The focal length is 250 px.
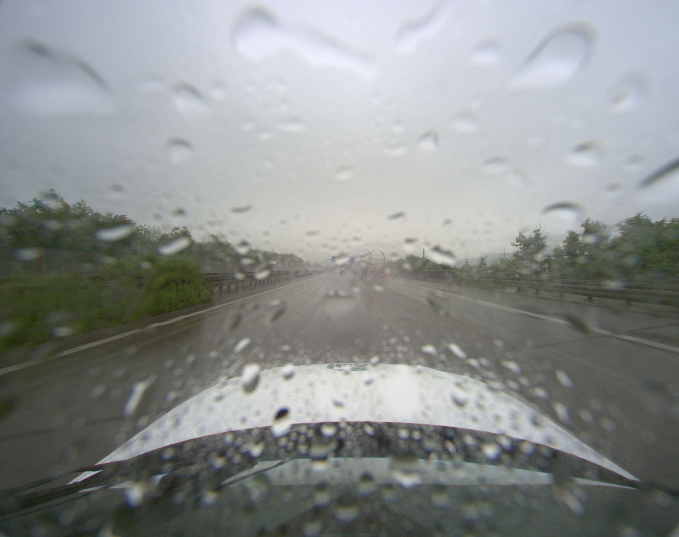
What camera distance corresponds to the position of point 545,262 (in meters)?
22.8

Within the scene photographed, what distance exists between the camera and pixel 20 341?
521 cm

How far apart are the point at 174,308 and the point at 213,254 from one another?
5154 cm

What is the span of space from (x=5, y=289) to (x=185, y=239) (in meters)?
50.0

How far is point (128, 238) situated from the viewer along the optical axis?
33113mm

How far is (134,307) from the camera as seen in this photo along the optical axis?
25.4ft

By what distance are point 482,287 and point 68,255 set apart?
38.0m

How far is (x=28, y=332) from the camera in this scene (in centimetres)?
536

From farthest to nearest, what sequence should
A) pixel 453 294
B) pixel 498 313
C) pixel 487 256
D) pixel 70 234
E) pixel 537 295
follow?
pixel 487 256
pixel 70 234
pixel 453 294
pixel 537 295
pixel 498 313

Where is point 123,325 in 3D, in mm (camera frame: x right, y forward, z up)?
(-6230, 7175, -1634)

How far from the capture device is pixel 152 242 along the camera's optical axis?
3642 centimetres

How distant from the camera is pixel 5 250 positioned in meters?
20.9

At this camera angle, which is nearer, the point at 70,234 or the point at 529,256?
the point at 529,256

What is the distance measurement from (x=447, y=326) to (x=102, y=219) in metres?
41.3

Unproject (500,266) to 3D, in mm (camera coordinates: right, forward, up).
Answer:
(19238, 31299, 63)

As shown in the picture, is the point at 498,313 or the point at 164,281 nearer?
the point at 498,313

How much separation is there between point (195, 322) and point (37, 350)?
5696mm

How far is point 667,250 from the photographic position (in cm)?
1133

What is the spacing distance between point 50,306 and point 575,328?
12.1 meters

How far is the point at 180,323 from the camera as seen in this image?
32.5 feet

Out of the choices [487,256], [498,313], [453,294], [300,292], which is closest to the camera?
[498,313]

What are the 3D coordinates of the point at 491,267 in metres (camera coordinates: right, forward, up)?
(19.01, 32.86, -0.09)

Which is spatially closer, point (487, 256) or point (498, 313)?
point (498, 313)
